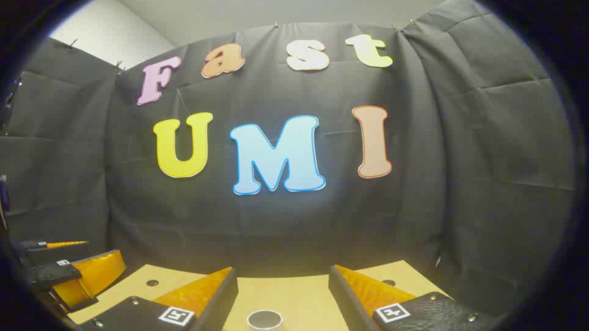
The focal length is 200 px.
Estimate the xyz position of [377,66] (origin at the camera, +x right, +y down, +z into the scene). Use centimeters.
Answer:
(38.8, -53.5, 77.8)

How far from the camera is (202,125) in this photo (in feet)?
2.524

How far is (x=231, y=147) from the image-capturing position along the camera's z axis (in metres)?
0.752

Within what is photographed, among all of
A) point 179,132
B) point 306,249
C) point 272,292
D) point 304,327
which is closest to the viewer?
point 304,327

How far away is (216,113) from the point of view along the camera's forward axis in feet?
2.543

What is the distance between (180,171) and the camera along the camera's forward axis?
29.61 inches

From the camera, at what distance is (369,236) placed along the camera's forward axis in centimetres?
68.1

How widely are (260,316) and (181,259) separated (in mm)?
559

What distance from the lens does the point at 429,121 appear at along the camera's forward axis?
2.417ft

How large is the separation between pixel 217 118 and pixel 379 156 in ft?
2.167

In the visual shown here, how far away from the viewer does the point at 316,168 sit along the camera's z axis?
2.334 feet

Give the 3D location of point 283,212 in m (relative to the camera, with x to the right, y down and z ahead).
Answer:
(-0.036, 0.186, 0.694)

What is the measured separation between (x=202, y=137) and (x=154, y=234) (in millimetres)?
559

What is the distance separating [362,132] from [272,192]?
422 millimetres

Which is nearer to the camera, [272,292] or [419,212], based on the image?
[272,292]

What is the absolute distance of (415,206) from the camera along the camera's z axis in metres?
0.693

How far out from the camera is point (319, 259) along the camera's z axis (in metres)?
0.662

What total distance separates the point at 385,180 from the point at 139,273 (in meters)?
1.063

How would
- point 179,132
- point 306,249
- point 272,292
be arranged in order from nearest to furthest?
point 272,292 < point 306,249 < point 179,132

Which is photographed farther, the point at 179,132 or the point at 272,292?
the point at 179,132

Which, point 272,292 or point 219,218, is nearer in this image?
point 272,292

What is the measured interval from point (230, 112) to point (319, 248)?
69.6 centimetres

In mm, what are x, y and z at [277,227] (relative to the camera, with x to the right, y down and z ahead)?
(-58, 249, 685)
